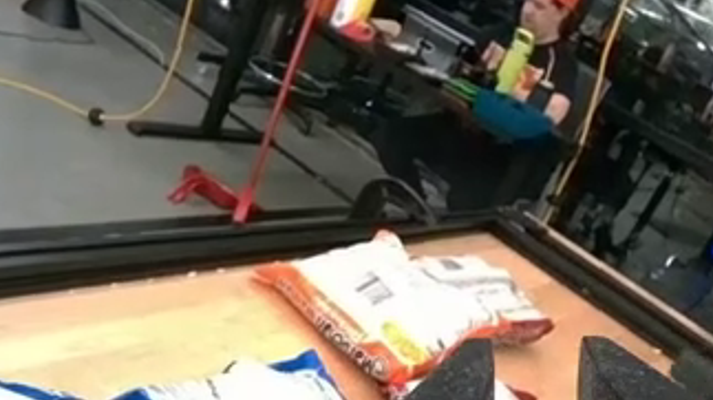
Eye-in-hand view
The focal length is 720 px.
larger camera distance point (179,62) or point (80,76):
Point (179,62).
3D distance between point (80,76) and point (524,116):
5.6 ft.
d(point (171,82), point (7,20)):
2.1 ft.
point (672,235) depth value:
10.7 ft.
